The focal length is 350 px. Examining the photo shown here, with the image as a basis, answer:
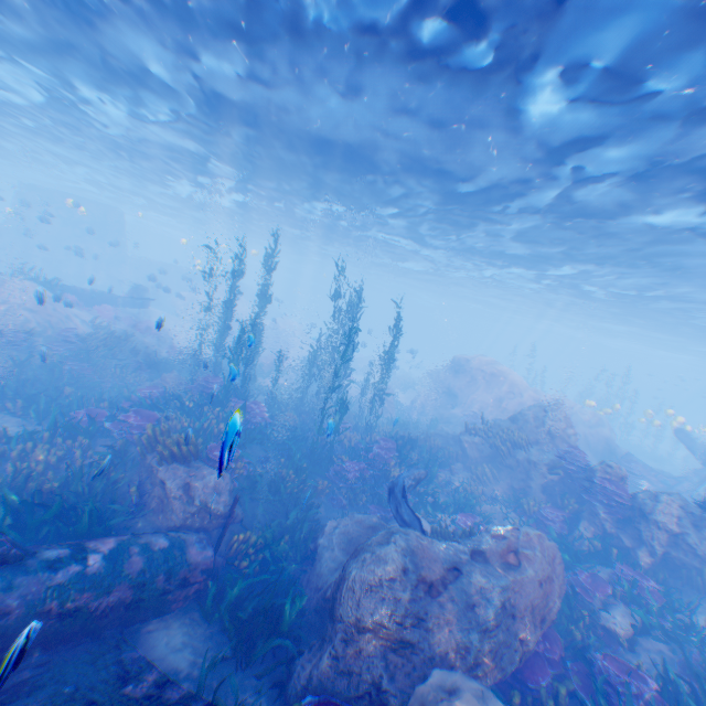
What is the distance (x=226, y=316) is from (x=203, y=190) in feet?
56.4

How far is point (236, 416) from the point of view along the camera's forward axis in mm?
2064

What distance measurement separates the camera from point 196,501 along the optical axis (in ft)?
28.7

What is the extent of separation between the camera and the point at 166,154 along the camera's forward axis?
71.1 feet

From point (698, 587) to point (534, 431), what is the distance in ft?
22.1

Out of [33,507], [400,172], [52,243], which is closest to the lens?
[33,507]

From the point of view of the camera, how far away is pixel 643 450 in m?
34.4

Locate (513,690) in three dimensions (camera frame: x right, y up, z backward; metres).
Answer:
(3.09, -6.50, -6.80)

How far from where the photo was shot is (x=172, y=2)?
9102mm

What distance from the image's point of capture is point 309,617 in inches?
291

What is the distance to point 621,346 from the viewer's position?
62562mm

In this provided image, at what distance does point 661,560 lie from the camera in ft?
34.4

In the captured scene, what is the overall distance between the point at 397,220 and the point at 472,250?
21.0 ft

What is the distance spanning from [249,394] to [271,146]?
11686mm

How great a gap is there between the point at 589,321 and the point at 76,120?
5130 centimetres

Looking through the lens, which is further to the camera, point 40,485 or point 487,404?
point 487,404

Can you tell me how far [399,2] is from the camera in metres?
7.44

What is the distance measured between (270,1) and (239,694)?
13.9 meters

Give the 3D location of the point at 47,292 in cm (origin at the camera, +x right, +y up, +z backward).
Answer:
(-1547, 305, -1791)

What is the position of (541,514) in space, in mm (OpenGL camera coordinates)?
(6627, -5694, -12438)

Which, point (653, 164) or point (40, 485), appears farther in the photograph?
point (653, 164)

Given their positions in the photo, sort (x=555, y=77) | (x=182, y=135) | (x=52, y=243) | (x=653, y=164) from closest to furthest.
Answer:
(x=555, y=77)
(x=653, y=164)
(x=182, y=135)
(x=52, y=243)

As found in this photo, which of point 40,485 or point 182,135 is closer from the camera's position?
point 40,485
